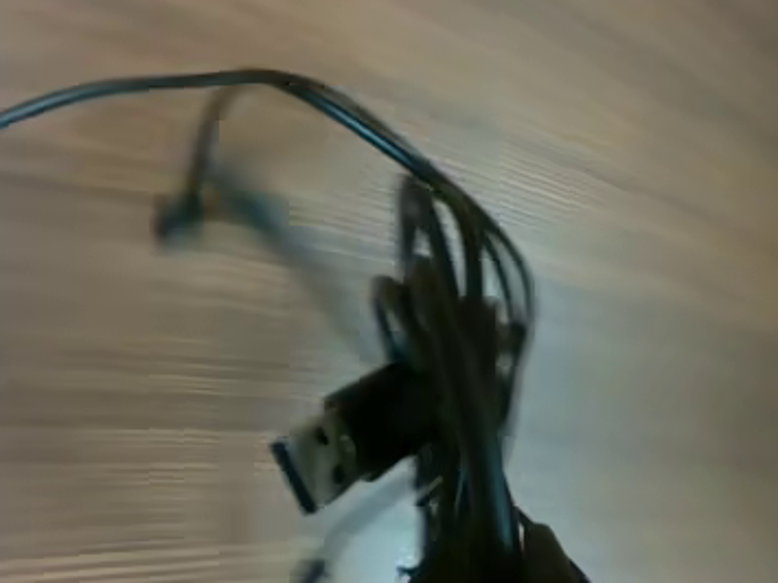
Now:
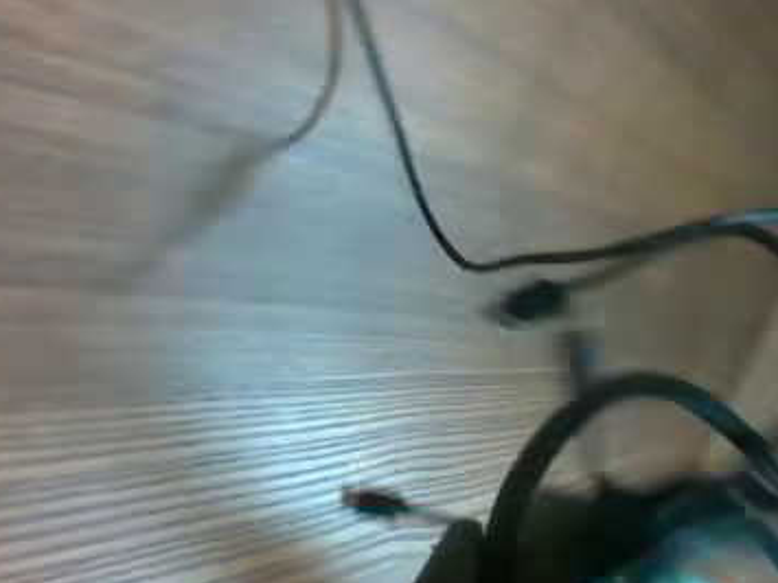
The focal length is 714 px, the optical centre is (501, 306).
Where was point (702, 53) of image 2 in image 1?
out of view
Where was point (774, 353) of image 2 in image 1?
out of view
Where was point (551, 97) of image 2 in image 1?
[664, 208]
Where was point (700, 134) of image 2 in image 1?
out of view
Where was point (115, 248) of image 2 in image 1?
[235, 384]
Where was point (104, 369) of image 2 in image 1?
[227, 502]
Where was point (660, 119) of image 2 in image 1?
out of view
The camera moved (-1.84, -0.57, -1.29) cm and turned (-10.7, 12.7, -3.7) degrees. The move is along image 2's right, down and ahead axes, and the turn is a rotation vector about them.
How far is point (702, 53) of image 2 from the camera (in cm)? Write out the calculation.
In image 1: out of view, so can't triangulate
Depth by eye ≈ 46.9 cm
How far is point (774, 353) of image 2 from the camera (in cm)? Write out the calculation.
In image 1: out of view, so can't triangulate
Depth by eye ≈ 84.3 cm
